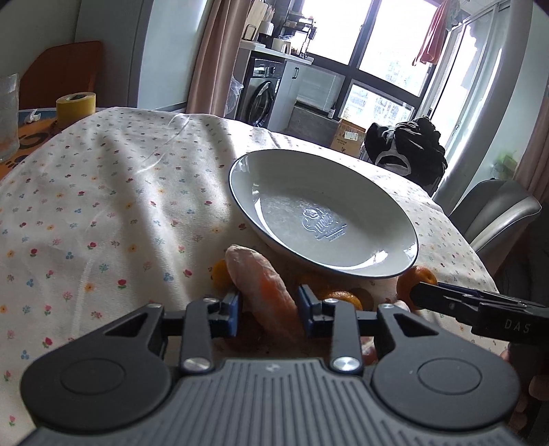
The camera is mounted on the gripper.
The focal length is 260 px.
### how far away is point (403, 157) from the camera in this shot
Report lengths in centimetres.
roughly 106.3 cm

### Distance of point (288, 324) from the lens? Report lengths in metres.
roughly 0.133 m

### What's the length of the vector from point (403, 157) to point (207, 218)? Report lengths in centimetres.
roughly 112.6 cm

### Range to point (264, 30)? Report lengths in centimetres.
roughly 160.9 cm

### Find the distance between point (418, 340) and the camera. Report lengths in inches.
roughly 2.5 in

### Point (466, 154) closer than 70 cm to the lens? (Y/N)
N

